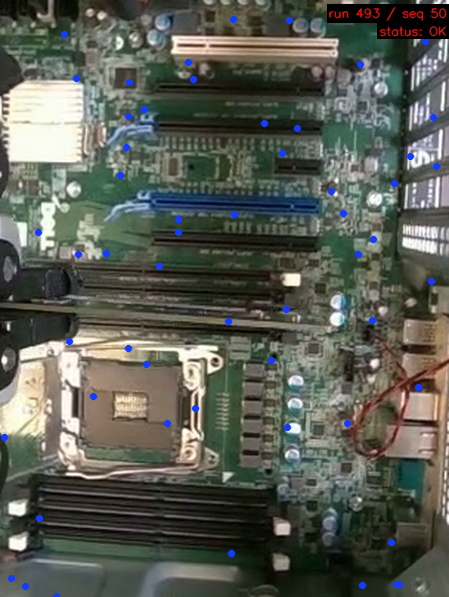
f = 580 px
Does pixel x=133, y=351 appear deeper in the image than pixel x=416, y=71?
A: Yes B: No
A
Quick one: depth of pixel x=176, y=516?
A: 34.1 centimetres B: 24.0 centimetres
A
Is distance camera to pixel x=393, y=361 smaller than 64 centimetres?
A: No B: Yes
B
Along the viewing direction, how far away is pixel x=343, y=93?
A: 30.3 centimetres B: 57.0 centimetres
A
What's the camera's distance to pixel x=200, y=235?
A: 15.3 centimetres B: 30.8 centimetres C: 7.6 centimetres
B
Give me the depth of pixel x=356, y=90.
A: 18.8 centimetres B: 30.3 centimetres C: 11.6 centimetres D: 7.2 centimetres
B
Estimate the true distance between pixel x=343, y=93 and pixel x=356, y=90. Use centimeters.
0.7 centimetres
